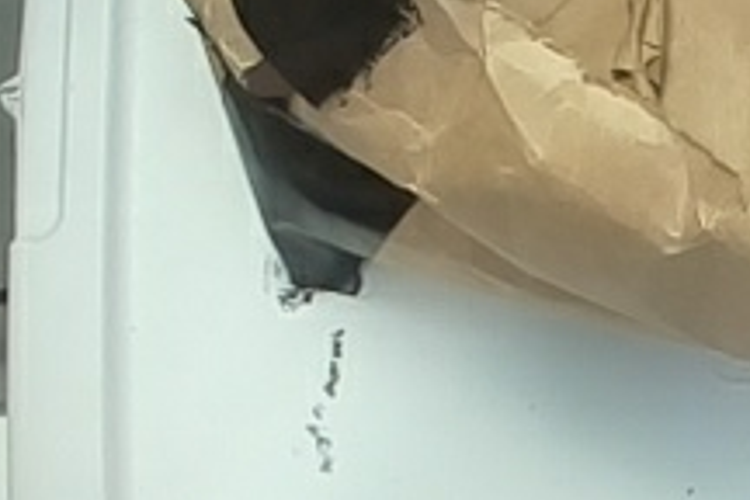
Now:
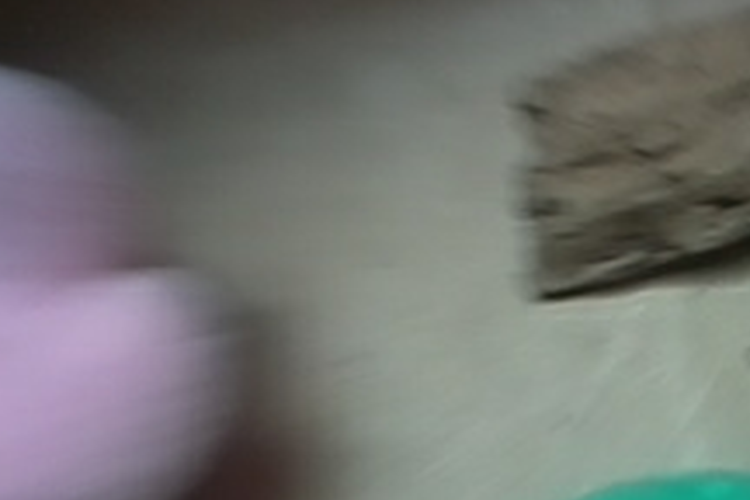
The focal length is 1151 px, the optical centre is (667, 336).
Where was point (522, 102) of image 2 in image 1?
out of view
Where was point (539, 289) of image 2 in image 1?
out of view
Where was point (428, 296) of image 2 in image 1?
out of view
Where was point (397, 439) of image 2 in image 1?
out of view
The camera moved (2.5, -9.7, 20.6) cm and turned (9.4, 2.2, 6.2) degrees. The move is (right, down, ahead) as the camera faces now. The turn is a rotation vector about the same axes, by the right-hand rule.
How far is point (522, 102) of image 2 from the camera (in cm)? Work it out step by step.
Match in image 1: out of view, so can't triangulate
Depth by eye ≈ 11.4 cm
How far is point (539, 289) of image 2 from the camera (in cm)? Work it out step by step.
Match in image 1: out of view, so can't triangulate
Depth by eye ≈ 11.4 cm
